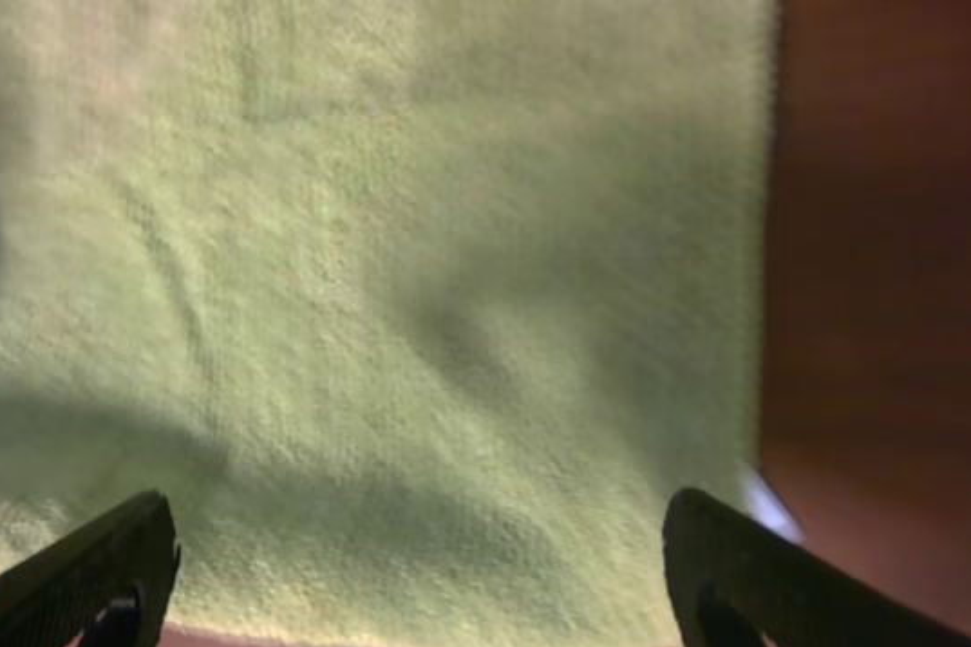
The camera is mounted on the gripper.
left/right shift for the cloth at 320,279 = left by 2.3 cm
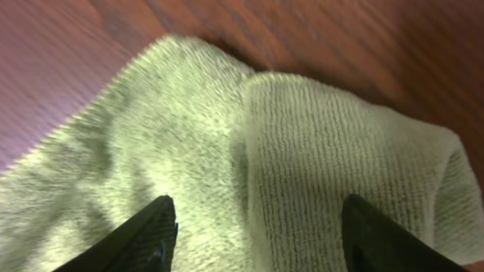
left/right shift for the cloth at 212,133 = left by 1.9 cm
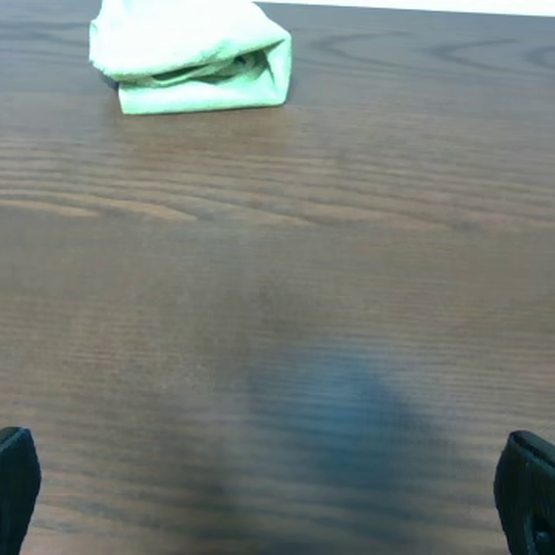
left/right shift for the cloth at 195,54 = left by 4.9 cm
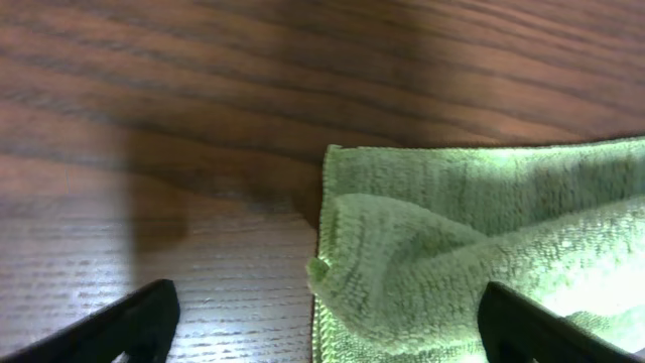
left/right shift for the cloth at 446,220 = right by 5.3 cm
